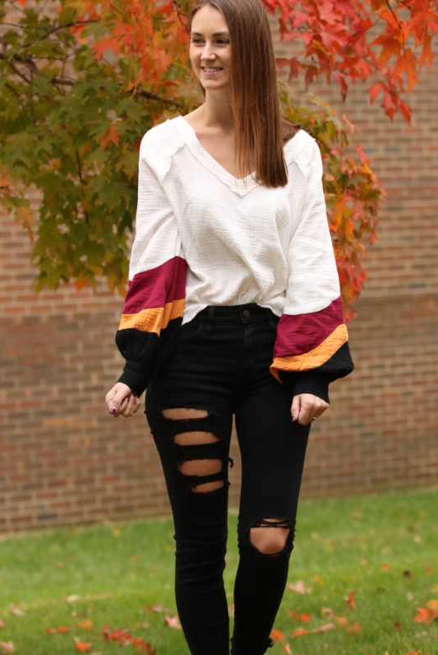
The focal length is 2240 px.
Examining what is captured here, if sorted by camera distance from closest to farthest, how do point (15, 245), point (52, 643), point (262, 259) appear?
point (262, 259)
point (52, 643)
point (15, 245)

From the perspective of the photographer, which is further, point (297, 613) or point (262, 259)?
point (297, 613)

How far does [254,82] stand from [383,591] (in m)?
6.85

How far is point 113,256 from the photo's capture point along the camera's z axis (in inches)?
385

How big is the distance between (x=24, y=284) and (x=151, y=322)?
40.2ft

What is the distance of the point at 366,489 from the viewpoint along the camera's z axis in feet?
66.6

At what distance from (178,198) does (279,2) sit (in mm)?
3020

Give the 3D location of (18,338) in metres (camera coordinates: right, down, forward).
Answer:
(-1.61, 0.09, 18.02)

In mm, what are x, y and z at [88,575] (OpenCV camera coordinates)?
(-935, 1772, 16013)

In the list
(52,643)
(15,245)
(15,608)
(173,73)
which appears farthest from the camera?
(15,245)

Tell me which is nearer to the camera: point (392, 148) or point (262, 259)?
point (262, 259)

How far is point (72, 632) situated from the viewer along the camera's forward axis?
40.5 ft

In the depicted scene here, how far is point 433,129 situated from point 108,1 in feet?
41.4

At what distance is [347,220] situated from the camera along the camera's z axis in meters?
8.49

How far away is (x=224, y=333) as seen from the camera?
236 inches

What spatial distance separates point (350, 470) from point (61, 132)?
11246mm

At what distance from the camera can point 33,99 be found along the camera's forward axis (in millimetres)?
9905

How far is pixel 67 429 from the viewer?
18275 mm

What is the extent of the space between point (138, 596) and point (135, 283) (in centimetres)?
787

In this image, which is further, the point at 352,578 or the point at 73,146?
the point at 352,578

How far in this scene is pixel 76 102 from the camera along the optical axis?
9160 mm

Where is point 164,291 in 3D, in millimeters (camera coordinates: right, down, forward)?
(-146, -95, 5947)

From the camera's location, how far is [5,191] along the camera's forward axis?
28.3 feet
